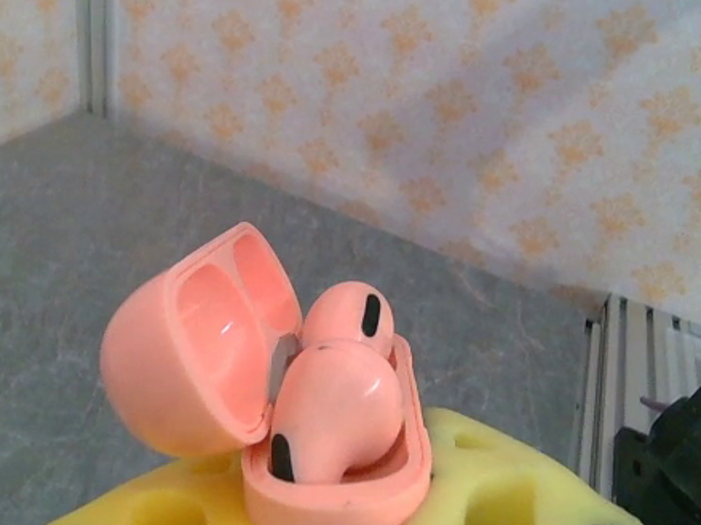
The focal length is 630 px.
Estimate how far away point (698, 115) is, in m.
0.614
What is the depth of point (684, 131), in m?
0.625
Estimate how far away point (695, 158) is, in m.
0.632
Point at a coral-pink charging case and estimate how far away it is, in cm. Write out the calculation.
Position in the image: (217, 406)
Edges: (159, 275), (262, 439)
Apparent size = √((262 − 159)² + (439 − 275)²) = 194 px
Actual size ≈ 2.1 cm
Distance from the camera = focal length × actual size ÷ apparent size = 630 × 2.1 ÷ 194 = 6.8 cm
